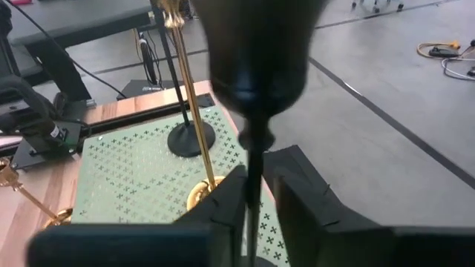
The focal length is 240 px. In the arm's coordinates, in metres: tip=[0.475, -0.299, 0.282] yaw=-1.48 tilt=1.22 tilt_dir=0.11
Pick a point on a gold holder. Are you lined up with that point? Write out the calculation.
Gold holder: at (9, 174)
Where the gripper would land if lowered vertically: below the image
Offset right in the image ≈ -0.314 m
Offset up in the image ≈ 0.128 m
Image right, in the arm's axes = (cos(yaw), sin(yaw)) = (cos(-1.48), sin(-1.48)) = (0.091, -0.996)
Image up, in the arm's axes = (-sin(yaw), cos(yaw)) = (0.996, 0.091)
Move = offset right × image right + offset up × image up = -0.314 × (0.091, -0.996) + 0.128 × (0.996, 0.091) = (0.099, 0.324) m
Goal = tip + move = (0.475, -0.299) + (0.099, 0.324) = (0.574, 0.025) m
Length of the move = √(0.099² + 0.324²) = 0.339 m
Lined up (within 0.02 m)? 0.339 ≥ 0.02, so no
